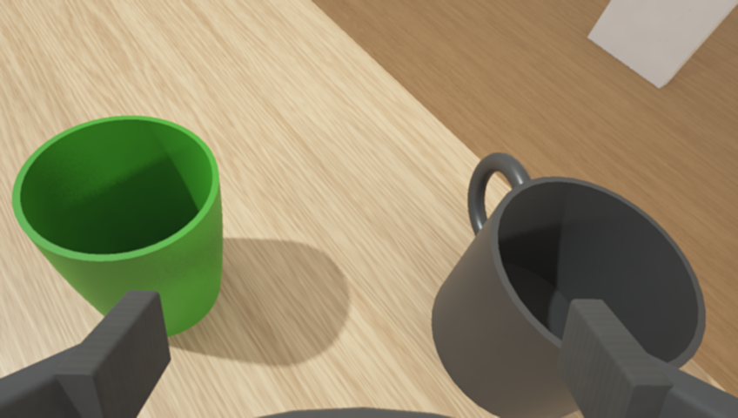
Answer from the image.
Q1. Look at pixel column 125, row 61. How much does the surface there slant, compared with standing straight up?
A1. 90 degrees

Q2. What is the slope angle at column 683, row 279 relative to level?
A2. 90 degrees

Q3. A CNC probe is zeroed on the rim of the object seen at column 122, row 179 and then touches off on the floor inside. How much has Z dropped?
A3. 0.079 metres

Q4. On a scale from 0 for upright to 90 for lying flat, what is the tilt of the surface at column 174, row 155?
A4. 2 degrees

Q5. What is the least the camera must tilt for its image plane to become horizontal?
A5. 38 degrees

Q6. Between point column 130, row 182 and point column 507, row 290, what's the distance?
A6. 0.163 metres

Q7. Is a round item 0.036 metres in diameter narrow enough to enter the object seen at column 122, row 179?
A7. Yes

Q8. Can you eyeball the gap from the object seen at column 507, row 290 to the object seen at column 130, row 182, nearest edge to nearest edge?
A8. 0.103 metres

